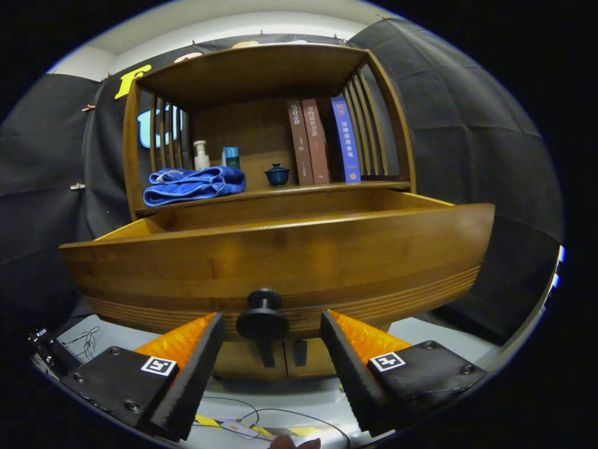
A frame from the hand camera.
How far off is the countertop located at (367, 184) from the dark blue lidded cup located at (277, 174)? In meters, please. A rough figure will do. Best guess: 0.28 meters.
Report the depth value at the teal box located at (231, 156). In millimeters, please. Its depth is about 494 millimeters.
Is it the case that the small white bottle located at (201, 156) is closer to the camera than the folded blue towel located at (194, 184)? no
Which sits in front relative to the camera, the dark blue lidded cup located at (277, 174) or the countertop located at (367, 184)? The countertop, I think.
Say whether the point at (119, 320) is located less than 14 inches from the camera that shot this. yes
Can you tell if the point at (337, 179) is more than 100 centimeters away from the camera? no
